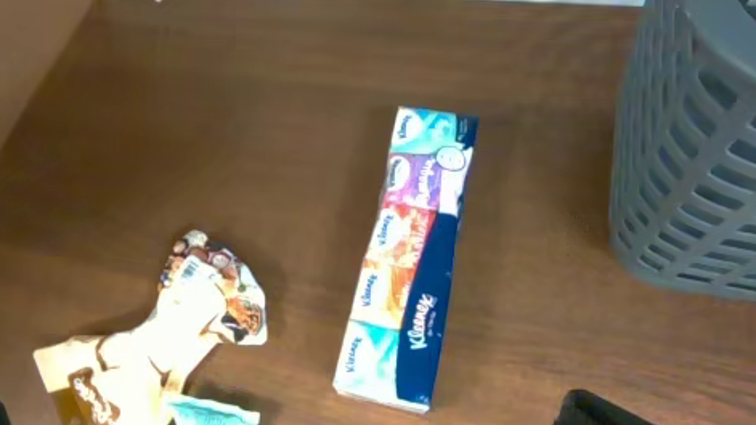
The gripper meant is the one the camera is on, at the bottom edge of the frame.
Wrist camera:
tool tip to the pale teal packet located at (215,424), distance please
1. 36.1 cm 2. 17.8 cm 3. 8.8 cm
1
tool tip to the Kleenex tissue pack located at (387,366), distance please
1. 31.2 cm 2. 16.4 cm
1
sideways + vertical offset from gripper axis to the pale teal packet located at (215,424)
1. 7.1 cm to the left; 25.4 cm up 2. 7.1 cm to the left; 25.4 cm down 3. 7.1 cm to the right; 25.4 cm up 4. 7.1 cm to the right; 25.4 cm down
2
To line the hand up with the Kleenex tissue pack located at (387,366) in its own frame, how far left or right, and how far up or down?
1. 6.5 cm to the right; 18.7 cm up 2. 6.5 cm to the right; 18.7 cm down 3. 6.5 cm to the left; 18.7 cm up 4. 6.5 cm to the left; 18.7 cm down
2
